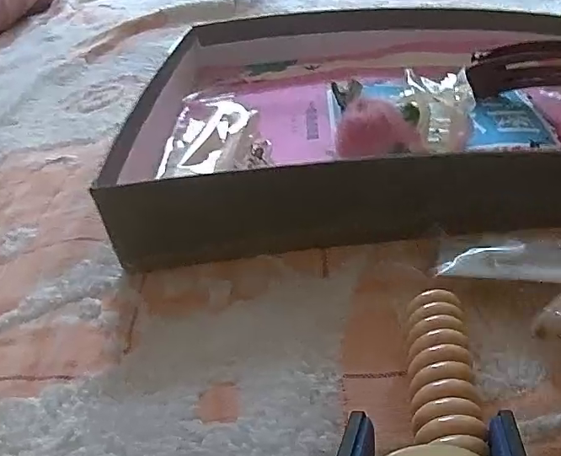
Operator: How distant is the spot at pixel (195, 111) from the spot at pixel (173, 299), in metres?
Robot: Around 0.162 metres.
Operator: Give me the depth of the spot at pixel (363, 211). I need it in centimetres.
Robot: The camera is 19.5 centimetres from the spot at pixel (363, 211).
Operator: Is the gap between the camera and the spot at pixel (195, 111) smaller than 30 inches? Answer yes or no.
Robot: yes
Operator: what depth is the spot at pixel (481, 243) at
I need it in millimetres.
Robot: Estimated at 195 millimetres.
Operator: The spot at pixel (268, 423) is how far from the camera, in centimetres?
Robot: I'd say 14.1 centimetres.
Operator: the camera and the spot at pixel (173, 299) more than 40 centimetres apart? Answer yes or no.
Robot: no
